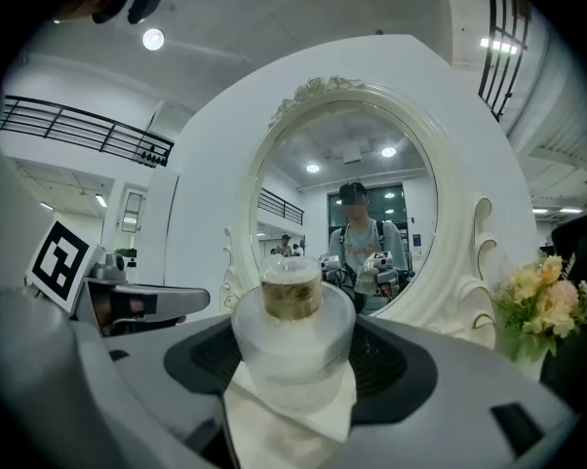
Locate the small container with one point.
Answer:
(293, 326)

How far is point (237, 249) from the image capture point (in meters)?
0.402

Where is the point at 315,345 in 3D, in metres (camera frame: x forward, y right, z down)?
(0.058, 0.010, 0.052)

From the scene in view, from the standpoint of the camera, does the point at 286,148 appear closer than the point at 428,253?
No

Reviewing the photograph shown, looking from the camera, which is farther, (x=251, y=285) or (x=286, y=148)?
(x=286, y=148)

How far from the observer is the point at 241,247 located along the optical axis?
15.65 inches

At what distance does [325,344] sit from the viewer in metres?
0.058

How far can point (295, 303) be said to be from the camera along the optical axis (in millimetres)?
64

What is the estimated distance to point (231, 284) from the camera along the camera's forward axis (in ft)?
1.325

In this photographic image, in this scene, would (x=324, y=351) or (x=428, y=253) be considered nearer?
(x=324, y=351)

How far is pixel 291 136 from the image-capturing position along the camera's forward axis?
1.364 feet

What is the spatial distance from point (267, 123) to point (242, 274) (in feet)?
1.720

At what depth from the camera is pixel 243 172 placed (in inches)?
17.72

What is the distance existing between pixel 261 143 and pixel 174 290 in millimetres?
457

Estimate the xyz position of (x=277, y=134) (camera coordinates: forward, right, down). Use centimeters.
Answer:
(41.8, -5.0, -31.8)

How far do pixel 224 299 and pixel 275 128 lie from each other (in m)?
0.555

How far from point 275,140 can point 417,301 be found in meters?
0.532

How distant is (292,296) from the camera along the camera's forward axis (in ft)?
0.207
